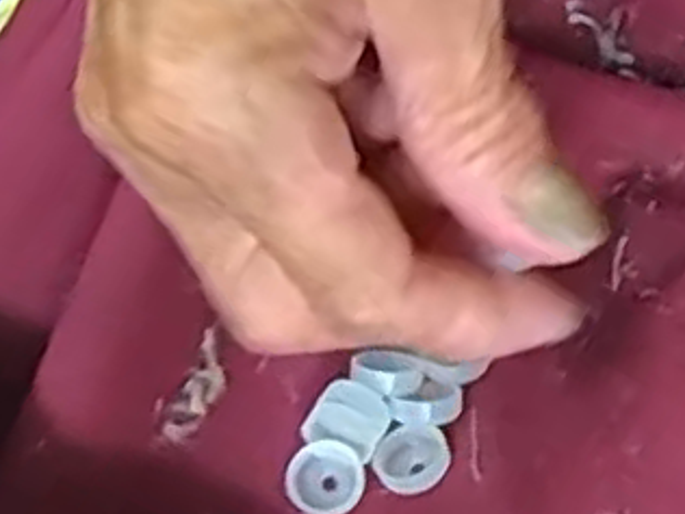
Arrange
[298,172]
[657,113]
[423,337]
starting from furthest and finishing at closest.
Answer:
[657,113], [423,337], [298,172]

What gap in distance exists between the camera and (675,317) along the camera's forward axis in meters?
0.247

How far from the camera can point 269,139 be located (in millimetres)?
187

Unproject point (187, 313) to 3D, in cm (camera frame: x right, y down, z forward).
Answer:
(-3.2, 1.2, 27.0)

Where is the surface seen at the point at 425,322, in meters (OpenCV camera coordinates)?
(0.014, 0.011, 0.210)

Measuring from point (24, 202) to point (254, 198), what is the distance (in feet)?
0.307

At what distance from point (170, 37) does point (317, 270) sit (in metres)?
0.041

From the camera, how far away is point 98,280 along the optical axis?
262 mm

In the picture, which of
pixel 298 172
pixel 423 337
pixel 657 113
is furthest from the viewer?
pixel 657 113

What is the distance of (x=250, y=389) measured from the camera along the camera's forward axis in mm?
284

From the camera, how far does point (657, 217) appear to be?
264 mm

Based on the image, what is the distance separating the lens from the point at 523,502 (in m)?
0.248

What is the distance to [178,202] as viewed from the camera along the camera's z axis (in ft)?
0.707

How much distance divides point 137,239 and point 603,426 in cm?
10.1

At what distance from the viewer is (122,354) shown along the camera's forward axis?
262 mm

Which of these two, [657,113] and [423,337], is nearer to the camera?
[423,337]

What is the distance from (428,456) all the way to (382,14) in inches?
4.70

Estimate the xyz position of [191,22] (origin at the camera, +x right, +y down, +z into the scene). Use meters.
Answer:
(-0.020, -0.032, 0.182)

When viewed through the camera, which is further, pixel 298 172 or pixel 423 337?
pixel 423 337

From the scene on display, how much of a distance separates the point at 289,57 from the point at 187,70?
0.048 feet

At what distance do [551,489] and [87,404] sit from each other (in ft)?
0.305

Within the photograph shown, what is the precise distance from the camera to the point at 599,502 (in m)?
0.234

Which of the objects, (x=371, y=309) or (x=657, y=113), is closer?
(x=371, y=309)
